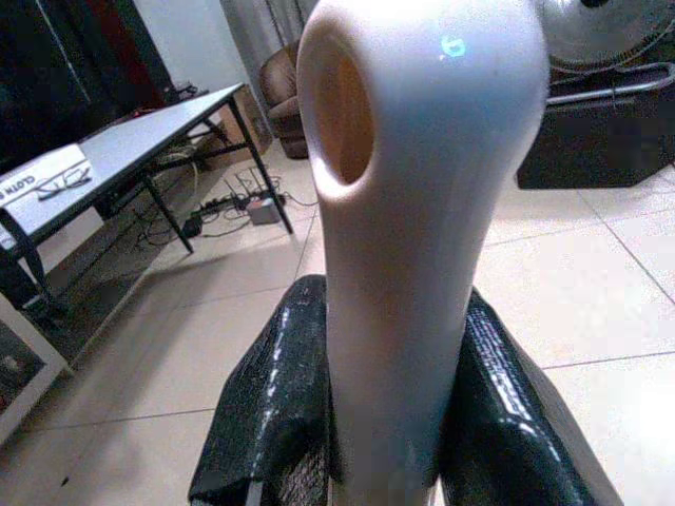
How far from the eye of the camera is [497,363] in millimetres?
62

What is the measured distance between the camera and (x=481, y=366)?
62 mm

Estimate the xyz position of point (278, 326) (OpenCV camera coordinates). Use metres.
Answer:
(-0.010, 0.011, 0.068)

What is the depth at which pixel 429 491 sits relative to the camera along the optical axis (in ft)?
0.270

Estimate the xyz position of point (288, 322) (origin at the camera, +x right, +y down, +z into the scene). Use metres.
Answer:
(-0.008, 0.011, 0.067)

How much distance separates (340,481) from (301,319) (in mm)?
29

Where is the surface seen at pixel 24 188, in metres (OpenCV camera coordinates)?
(-0.766, -0.160, 1.032)

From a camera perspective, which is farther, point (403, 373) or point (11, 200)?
point (11, 200)

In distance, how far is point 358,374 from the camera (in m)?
0.060

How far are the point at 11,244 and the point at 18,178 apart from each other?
47.4cm

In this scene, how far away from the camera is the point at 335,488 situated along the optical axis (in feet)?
0.254

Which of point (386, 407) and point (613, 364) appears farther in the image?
point (613, 364)

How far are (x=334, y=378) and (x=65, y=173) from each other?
123.7 centimetres

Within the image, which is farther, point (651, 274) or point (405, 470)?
point (651, 274)

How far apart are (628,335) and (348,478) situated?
42.31 inches

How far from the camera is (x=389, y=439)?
63mm

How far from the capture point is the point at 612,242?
114.1cm

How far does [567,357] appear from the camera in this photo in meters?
0.935

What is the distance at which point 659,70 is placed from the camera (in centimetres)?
121.1

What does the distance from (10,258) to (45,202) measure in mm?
268
